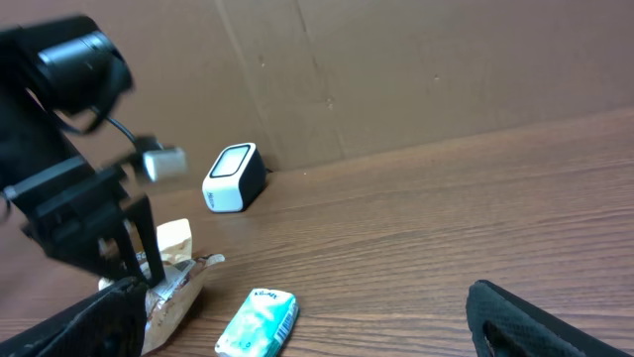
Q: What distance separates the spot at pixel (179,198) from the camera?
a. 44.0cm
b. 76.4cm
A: b
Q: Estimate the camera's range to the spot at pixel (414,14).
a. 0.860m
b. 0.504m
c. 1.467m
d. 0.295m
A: b
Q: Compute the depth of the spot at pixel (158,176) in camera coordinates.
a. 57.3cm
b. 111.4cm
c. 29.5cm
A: c
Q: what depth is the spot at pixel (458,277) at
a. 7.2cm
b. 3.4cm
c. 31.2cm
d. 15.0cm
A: c
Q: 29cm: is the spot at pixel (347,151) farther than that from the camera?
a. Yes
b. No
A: a
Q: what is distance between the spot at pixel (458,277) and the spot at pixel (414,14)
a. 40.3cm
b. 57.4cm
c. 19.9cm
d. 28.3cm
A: a
